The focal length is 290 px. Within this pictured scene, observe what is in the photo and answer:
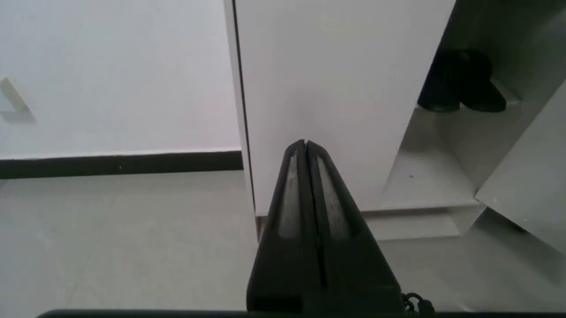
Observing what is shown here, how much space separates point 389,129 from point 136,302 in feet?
2.040

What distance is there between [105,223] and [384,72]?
765 millimetres

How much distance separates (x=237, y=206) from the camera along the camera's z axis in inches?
31.46

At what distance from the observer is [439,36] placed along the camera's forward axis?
36.0 centimetres

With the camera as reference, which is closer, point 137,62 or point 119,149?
point 137,62

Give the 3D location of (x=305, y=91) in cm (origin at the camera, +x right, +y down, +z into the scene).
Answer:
(3.2, -9.8, 39.9)

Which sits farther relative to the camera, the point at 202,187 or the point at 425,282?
the point at 202,187

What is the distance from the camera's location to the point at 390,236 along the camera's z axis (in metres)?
0.717

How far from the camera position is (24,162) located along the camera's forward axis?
832mm

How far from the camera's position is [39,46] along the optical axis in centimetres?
62.4

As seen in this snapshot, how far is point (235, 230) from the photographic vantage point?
74.7cm

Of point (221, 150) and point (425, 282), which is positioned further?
point (221, 150)

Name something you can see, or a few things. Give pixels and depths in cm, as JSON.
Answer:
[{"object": "floor", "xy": [115, 234], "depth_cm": 74.2}]

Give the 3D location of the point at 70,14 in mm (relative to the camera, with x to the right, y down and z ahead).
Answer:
(-430, -302, 586)

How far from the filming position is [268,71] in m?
0.374

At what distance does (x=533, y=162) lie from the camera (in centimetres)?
52.2

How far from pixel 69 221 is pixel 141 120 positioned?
33.4 cm

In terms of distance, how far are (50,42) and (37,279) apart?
1.755 feet
